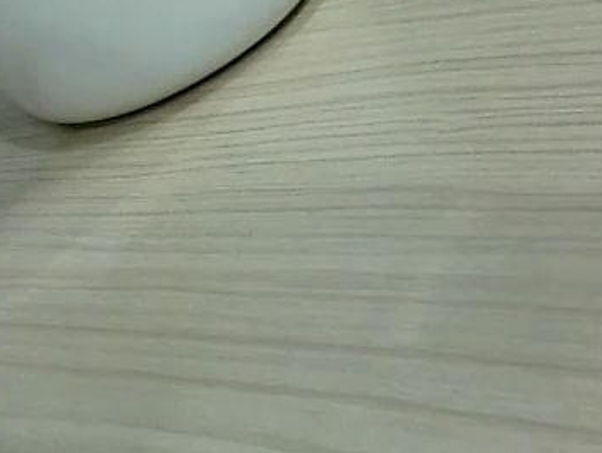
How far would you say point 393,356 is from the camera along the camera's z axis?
0.382ft

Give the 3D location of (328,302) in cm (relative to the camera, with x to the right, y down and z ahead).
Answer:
(0.3, 1.0, 12.9)

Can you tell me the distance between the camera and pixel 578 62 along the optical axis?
0.144 metres

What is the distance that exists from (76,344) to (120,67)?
0.187 ft

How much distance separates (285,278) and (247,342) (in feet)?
0.037

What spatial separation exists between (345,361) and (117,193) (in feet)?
0.231

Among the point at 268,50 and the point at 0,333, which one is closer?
the point at 0,333

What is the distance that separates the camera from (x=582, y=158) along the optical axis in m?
0.128

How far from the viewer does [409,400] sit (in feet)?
0.362

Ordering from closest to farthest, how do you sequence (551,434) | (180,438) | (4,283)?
(551,434), (180,438), (4,283)

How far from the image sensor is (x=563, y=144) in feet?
0.432

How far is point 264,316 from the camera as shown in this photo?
5.19 inches

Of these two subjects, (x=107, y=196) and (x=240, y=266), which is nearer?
(x=240, y=266)

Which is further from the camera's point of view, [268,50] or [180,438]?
[268,50]

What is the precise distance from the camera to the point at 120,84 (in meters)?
0.183

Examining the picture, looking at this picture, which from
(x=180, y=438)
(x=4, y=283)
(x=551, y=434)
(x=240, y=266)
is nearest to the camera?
(x=551, y=434)

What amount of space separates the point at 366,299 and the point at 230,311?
20 mm

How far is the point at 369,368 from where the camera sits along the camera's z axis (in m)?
0.117

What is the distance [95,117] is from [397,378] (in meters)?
0.101

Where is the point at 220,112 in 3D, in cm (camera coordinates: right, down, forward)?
(-1.4, -2.0, 18.1)

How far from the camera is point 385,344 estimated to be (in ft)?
0.388

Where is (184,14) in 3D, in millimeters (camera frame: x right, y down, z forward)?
(-21, -37, 176)
